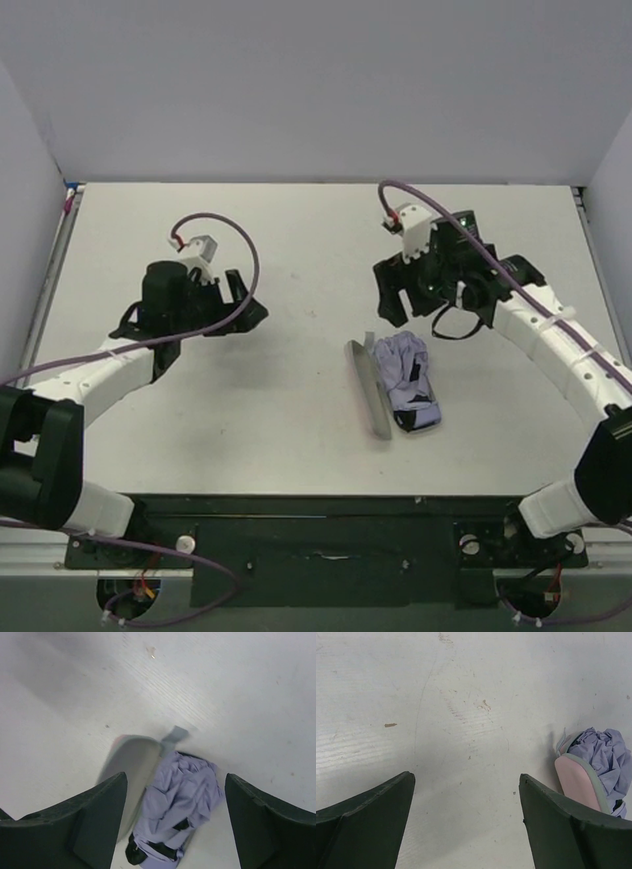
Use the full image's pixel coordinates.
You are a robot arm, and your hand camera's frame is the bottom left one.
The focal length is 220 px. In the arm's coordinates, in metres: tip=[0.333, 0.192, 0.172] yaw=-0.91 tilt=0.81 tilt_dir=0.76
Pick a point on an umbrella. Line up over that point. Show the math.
Umbrella: at (181, 797)
Going straight down, the gripper lands at: (186, 756)
Gap right in the image ≈ -0.003 m
Gap up in the image ≈ -0.047 m
Image right, in the arm's axes = (cos(yaw), sin(yaw)) = (cos(-0.91), sin(-0.91)) = (0.614, -0.790)
Image up, in the arm's axes = (-sin(yaw), cos(yaw)) = (0.790, 0.614)
Move = gap right * image right + gap up * image up = -0.003 * (0.614, -0.790) + (-0.047) * (0.790, 0.614) = (-0.039, -0.026) m
Goal = tip + move = (0.333, 0.192) + (-0.039, -0.026) = (0.294, 0.166) m
Length of the move = sqrt((-0.039)^2 + (-0.026)^2) = 0.047 m
Already lined up (within 0.02 m)? 0.047 >= 0.02, so no
